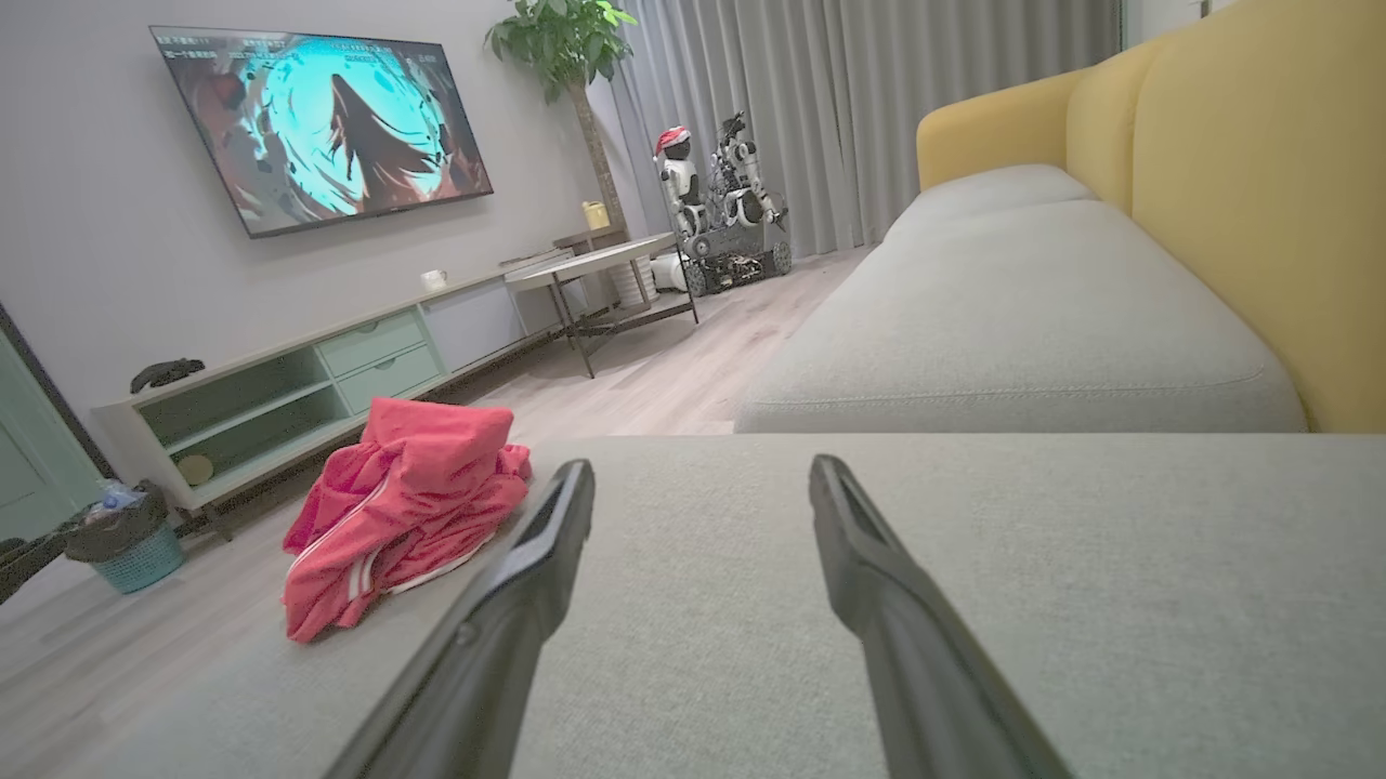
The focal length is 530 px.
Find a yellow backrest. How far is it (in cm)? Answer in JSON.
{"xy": [1258, 155], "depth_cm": 55.2}
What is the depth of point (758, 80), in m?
3.349
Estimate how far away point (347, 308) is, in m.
2.247
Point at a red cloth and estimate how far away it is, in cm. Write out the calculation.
Pixel: (416, 493)
Edge pixels: (289, 637), (482, 409)
Size in the image = √((482 − 289)² + (637 − 409)²) = 299 px
Physical size ≈ 21.1 cm
Distance = focal length × physical size / size in the image = 530 × 21.1 / 299 = 37.4 cm
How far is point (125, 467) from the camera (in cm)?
166.6
